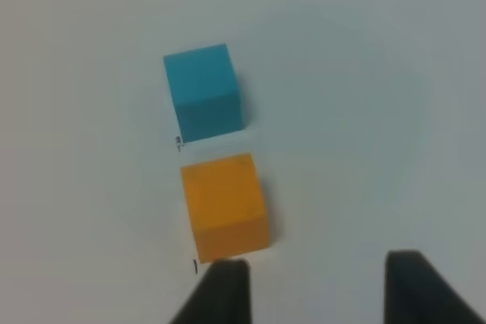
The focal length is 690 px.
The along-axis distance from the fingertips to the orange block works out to 0.223 m.
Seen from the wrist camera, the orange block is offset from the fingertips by 0.029 m left.
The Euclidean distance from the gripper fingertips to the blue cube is 0.316 m.
